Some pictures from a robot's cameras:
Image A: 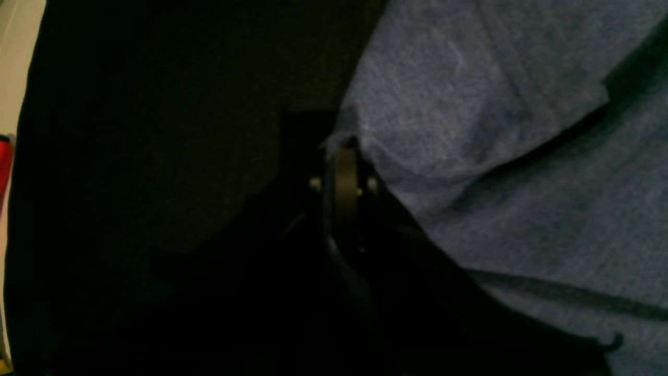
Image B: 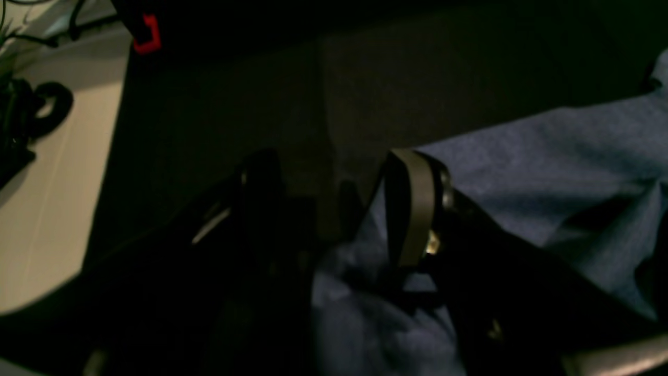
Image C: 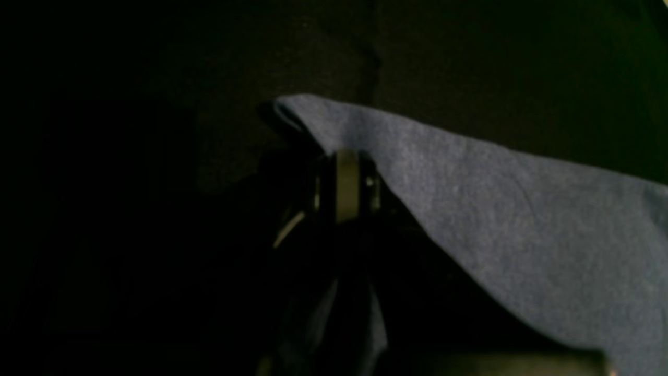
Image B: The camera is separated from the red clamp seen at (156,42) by 0.332 m.
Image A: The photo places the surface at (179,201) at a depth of 0.142 m.
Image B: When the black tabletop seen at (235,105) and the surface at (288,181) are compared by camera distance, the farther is the black tabletop seen at (235,105).
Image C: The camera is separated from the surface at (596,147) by 0.170 m.
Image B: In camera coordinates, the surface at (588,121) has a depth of 0.186 m.
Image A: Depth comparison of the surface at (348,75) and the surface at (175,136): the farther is the surface at (175,136).
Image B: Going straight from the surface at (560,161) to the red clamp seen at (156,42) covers 0.421 m.
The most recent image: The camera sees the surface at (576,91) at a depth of 0.172 m.
